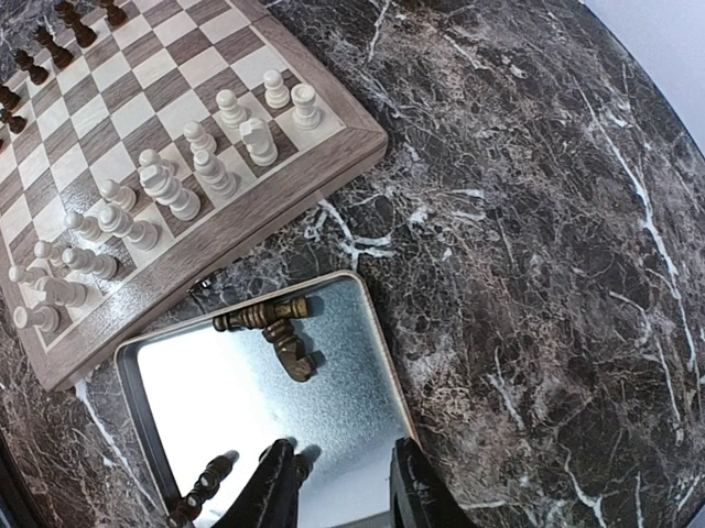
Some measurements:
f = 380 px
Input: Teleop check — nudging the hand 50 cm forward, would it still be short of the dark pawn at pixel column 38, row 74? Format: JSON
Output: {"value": false}
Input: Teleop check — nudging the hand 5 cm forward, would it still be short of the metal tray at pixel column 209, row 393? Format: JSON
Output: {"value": true}
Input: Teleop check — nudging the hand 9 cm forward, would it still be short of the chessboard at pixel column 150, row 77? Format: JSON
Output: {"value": true}
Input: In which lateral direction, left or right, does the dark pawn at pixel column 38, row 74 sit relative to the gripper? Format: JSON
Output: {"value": "left"}
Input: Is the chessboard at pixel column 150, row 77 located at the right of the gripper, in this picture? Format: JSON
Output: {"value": false}
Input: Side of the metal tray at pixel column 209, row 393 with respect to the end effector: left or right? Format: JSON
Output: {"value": "left"}
